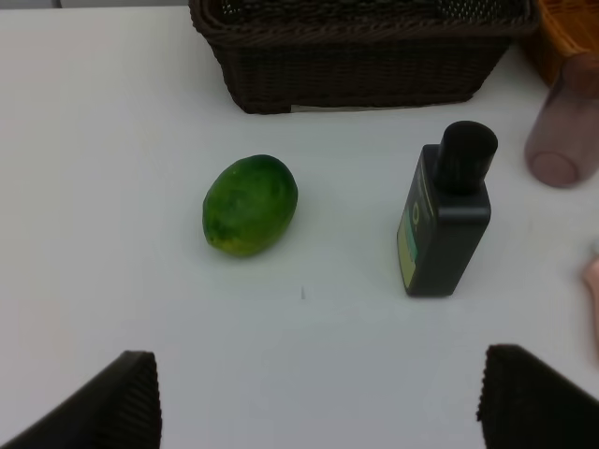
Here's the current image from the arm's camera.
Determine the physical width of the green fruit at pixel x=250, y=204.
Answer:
6.3 cm
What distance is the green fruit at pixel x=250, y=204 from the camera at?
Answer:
39.2 cm
